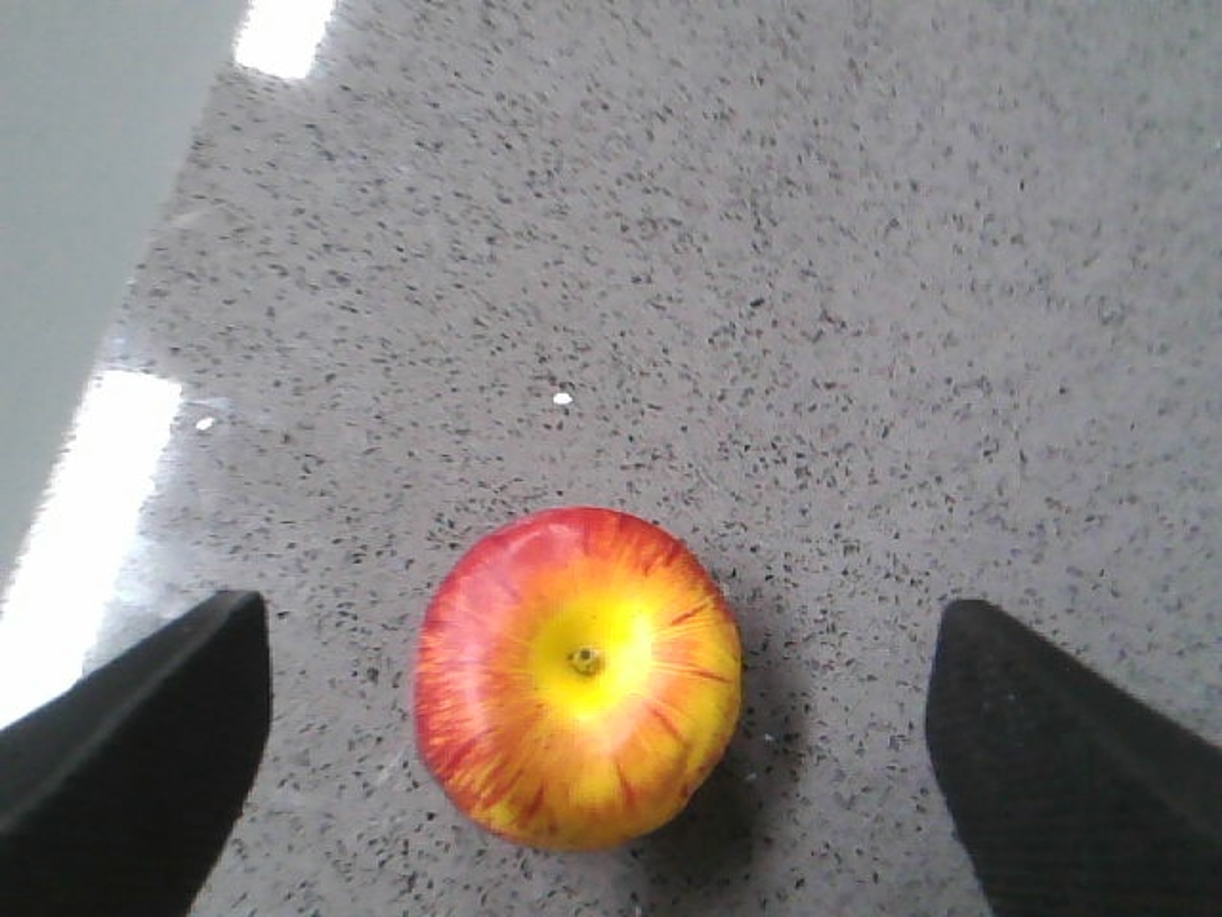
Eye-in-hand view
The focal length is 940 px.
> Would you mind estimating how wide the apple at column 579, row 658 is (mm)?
68
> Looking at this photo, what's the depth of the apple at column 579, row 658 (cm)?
19.7
